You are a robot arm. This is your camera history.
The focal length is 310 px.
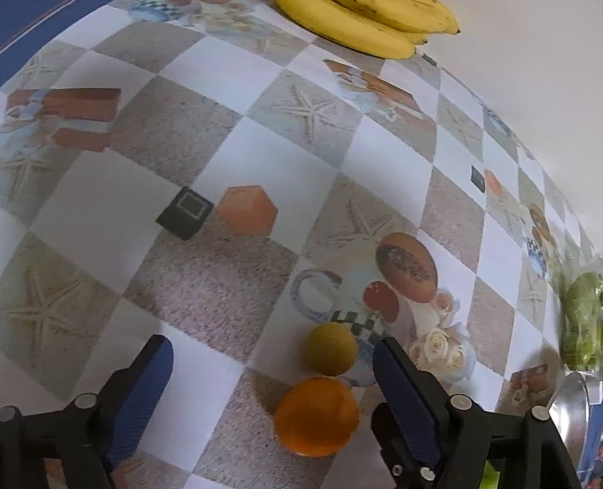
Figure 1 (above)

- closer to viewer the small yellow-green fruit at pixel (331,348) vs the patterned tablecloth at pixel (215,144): The small yellow-green fruit.
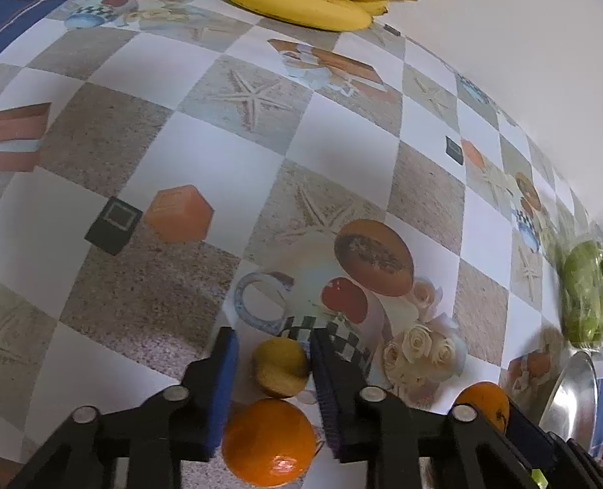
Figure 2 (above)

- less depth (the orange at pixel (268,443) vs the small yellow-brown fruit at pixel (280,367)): The orange.
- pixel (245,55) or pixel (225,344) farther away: Pixel (245,55).
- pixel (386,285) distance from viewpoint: 16.2 centimetres.
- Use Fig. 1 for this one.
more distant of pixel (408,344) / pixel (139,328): Pixel (408,344).
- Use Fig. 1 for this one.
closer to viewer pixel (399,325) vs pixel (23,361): Pixel (23,361).
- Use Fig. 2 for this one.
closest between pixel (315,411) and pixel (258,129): Pixel (315,411).
